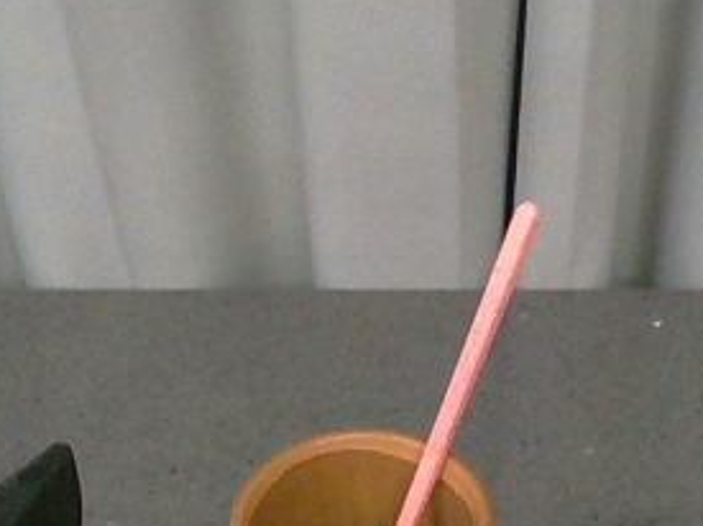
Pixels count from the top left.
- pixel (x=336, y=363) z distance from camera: 60 centimeters.
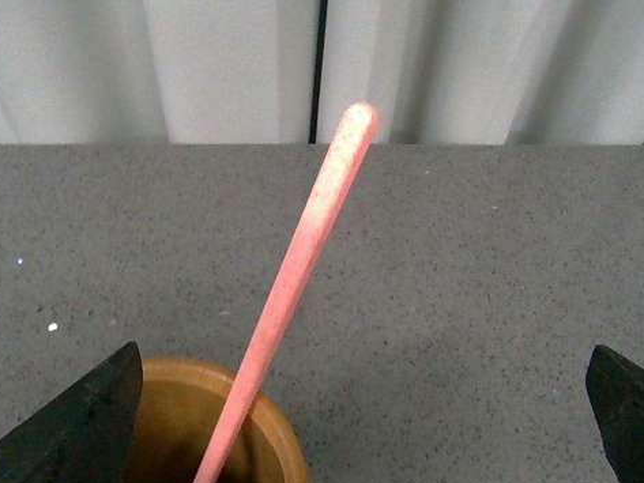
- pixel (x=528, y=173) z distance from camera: 46 centimeters.
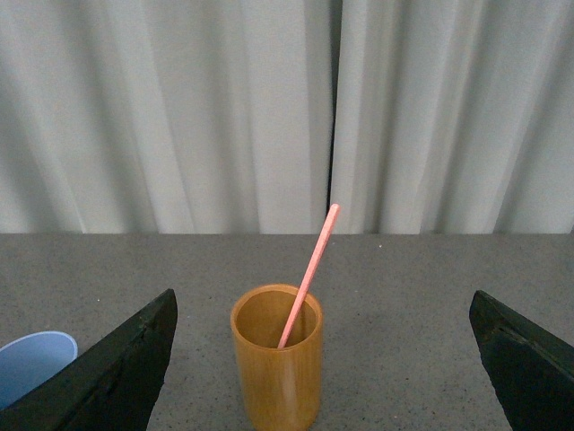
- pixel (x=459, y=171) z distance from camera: 64 centimeters.
